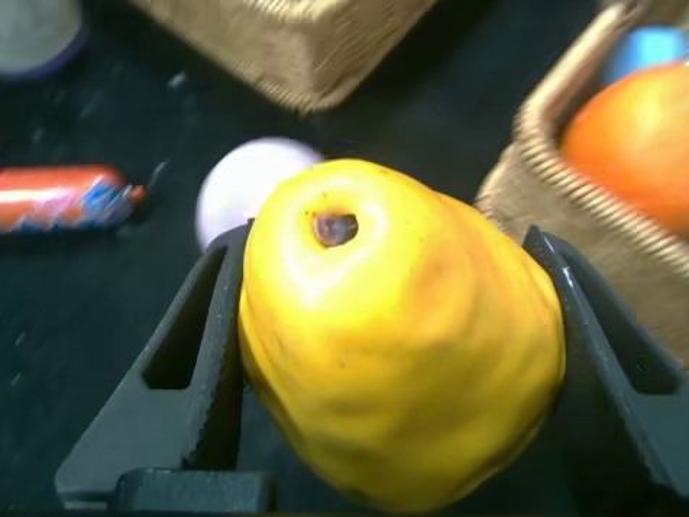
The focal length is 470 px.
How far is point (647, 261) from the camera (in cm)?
17.1
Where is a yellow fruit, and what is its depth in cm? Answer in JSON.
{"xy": [403, 335], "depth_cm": 6.9}
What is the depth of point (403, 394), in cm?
7.3
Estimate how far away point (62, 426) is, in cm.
20.5
